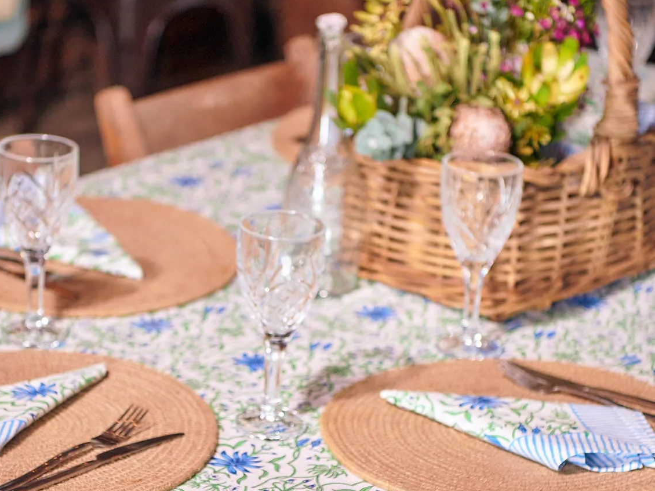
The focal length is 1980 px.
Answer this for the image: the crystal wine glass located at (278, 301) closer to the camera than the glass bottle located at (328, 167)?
yes
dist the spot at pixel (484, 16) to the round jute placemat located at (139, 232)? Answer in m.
0.45m
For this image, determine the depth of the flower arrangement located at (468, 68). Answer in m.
2.12m
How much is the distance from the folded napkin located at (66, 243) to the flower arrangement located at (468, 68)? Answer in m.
0.48m
